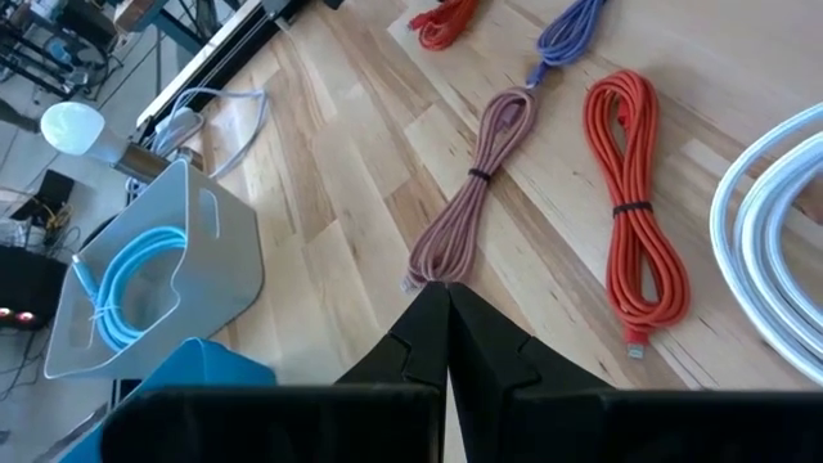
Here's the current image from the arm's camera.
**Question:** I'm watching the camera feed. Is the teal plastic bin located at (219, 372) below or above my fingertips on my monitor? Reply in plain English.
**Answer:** In the photo, the teal plastic bin located at (219, 372) is below the fingertips.

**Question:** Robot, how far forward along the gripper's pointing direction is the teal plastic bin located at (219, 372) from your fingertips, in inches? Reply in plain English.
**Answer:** The fingertips would draw level with the teal plastic bin located at (219, 372) after a forward move of 5.2 in.

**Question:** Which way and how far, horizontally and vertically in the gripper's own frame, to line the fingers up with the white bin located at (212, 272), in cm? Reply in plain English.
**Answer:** Aligning the claw with the white bin located at (212, 272) in the gripper's frame takes 17.3 cm to the left and 8.6 cm down.

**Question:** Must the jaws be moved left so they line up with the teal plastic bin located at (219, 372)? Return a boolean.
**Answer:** true

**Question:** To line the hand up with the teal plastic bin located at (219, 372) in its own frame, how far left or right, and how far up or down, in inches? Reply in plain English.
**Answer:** The alignment correction needed for the teal plastic bin located at (219, 372) in the gripper frame is 5.6 in to the left and 5.0 in down.

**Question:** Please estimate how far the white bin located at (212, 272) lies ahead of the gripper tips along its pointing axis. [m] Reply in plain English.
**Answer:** Counting only the direction the gripper points, the white bin located at (212, 272) is ahead of the jaw tips by 0.207 m.

